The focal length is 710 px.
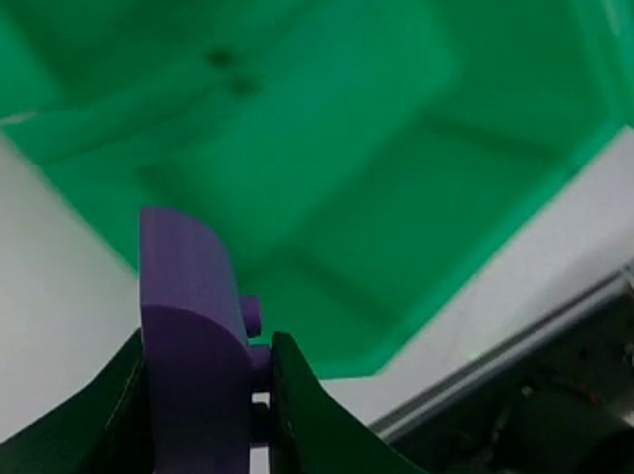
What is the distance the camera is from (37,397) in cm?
26.7

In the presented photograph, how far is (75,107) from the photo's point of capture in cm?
18.3

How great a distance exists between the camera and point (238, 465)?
130mm

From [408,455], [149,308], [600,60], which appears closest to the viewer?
[149,308]

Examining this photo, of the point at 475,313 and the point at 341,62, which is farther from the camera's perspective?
the point at 475,313

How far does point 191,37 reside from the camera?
18.4cm

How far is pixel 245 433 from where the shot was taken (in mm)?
127

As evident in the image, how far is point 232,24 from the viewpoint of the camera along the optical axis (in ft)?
0.588

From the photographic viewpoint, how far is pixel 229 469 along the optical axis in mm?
130

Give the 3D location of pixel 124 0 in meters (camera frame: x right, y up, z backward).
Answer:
(-0.065, 0.079, -0.234)

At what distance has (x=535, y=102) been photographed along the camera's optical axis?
277 millimetres

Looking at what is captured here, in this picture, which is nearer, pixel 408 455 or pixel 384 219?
pixel 384 219

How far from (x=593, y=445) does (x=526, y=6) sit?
218 mm

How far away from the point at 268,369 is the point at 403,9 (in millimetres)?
207

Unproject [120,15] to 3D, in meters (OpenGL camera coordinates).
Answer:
(-0.066, 0.074, -0.234)

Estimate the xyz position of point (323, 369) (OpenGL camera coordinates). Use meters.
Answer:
(0.002, -0.047, -0.250)

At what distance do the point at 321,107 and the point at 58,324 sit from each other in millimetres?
134

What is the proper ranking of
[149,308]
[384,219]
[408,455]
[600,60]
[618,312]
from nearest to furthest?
1. [149,308]
2. [600,60]
3. [384,219]
4. [408,455]
5. [618,312]

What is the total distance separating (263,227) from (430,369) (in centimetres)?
14.0

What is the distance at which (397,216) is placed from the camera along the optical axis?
0.913 feet

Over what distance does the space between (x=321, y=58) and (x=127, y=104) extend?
0.397 feet

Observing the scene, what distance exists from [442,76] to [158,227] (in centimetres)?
20.8
